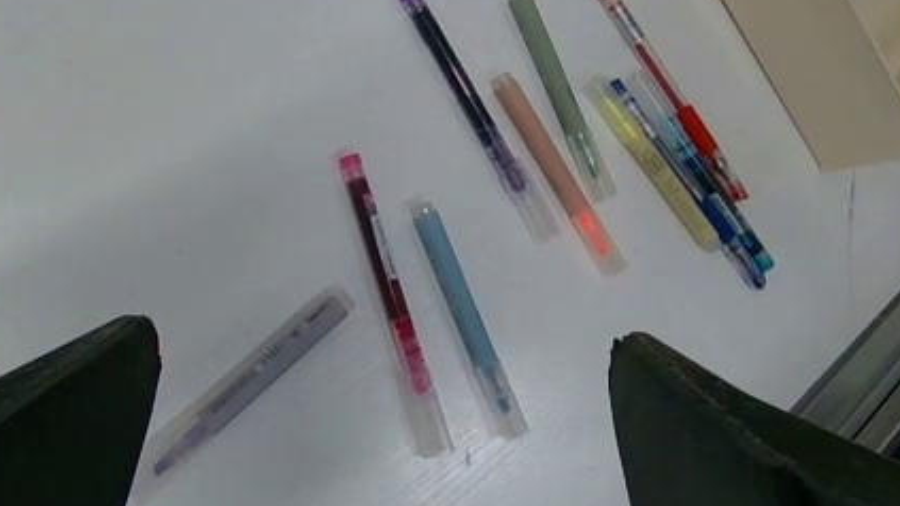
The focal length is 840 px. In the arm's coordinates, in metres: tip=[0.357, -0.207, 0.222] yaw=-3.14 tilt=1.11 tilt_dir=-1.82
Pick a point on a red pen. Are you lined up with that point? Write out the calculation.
Red pen: at (684, 113)
Spot straight below the gripper: (166, 366)
Error right in the image ≈ 0.270 m
Error up in the image ≈ 0.146 m
Image right, in the arm's axes = (cos(yaw), sin(yaw)) = (cos(-3.14), sin(-3.14)) = (-1.000, -0.002)
Image up, in the arm's axes = (-sin(yaw), cos(yaw)) = (0.002, -1.000)
Move = error right × image right + error up × image up = 0.270 × (-1.000, -0.002) + 0.146 × (0.002, -1.000) = (-0.270, -0.147) m
New position = tip + move = (0.357, -0.207) + (-0.270, -0.147) = (0.087, -0.354) m
Length of the move = √((-0.270)² + (-0.147)²) = 0.307 m
Lined up (within 0.02 m)? 0.307 ≥ 0.02, so no
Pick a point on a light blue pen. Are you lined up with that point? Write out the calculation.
Light blue pen: at (505, 413)
Spot straight below the gripper: (166, 366)
Error right in the image ≈ 0.159 m
Error up in the image ≈ -0.018 m
Image right, in the arm's axes = (cos(yaw), sin(yaw)) = (cos(-3.14), sin(-3.14)) = (-1.000, -0.002)
Image up, in the arm's axes = (-sin(yaw), cos(yaw)) = (0.002, -1.000)
Move = error right × image right + error up × image up = 0.159 × (-1.000, -0.002) + (-0.018) × (0.002, -1.000) = (-0.159, 0.018) m
New position = tip + move = (0.357, -0.207) + (-0.159, 0.018) = (0.198, -0.189) m
Length of the move = √((-0.159)² + 0.018²) = 0.160 m
Lined up (within 0.02 m)? 0.160 ≥ 0.02, so no
